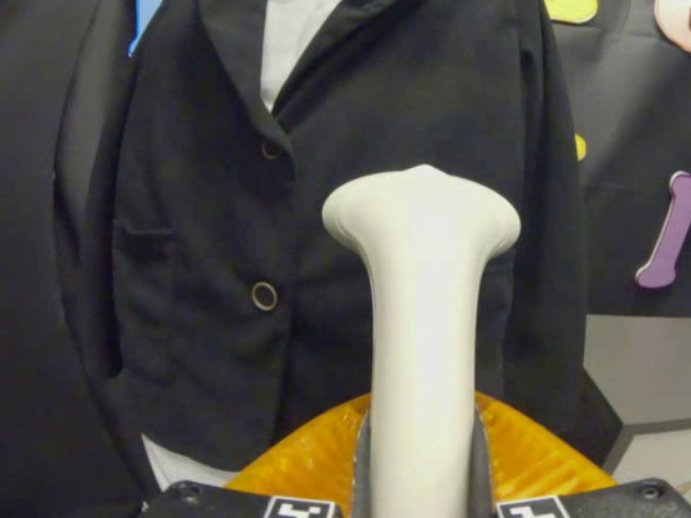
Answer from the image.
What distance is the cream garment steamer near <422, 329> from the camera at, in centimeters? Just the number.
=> 12
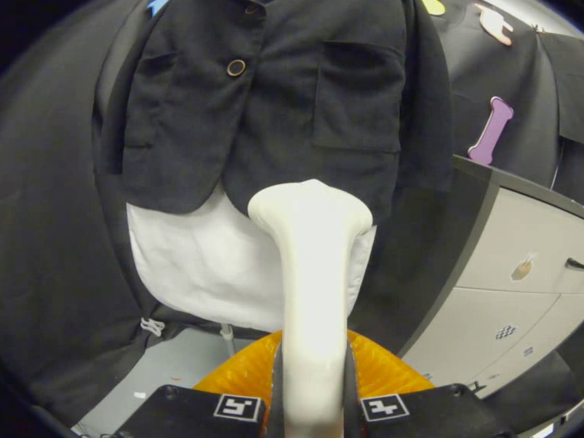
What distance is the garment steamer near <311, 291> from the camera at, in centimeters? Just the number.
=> 12
